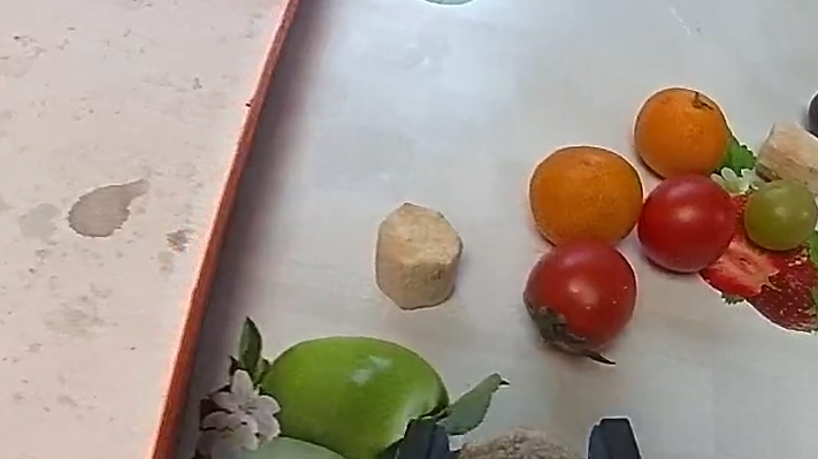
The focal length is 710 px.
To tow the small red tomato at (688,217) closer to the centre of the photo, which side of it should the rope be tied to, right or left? left
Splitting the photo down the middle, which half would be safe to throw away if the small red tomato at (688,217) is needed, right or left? left
